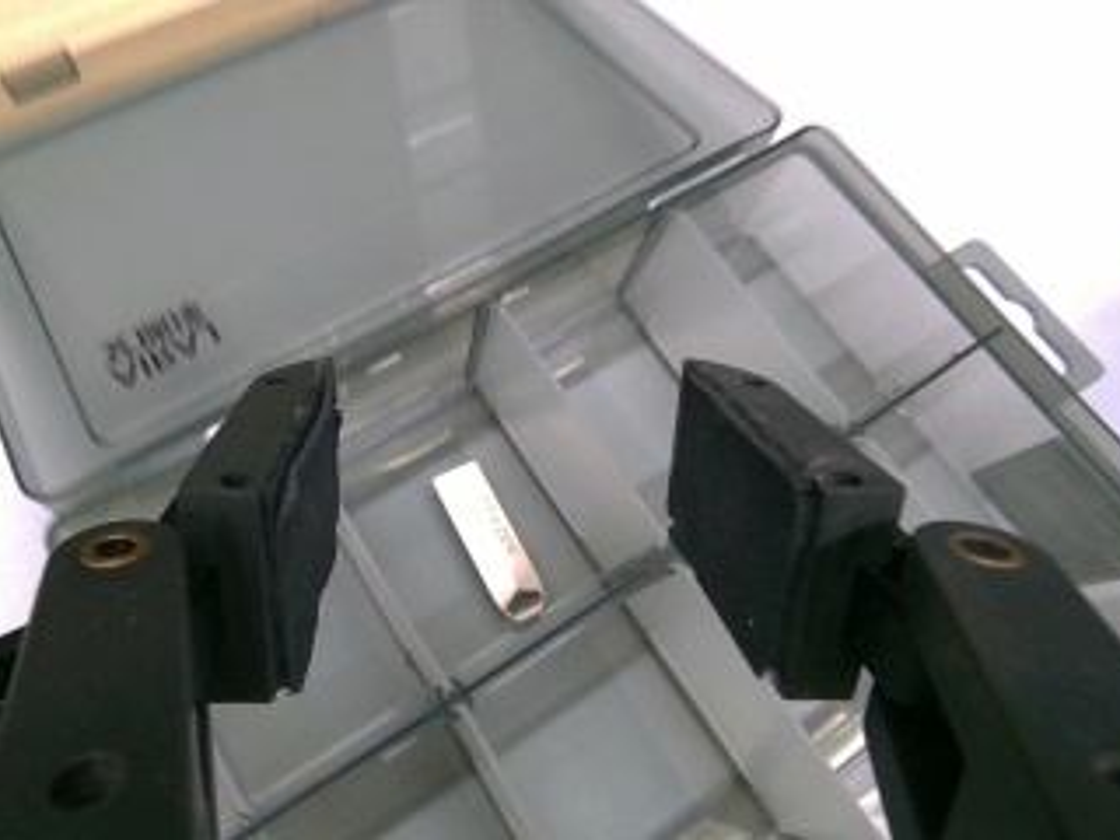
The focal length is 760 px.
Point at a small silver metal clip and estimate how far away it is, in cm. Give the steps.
Location: (488, 540)
Edges: (451, 469), (530, 617)
Apparent size = sqrt((530 - 451)^2 + (617 - 469)^2) = 168 px
Real size: about 3.9 cm
Depth = focal length * real size / apparent size = 760 * 3.9 / 168 = 17.6 cm
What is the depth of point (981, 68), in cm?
25.2
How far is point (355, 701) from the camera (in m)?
0.168
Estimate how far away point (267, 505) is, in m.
0.076
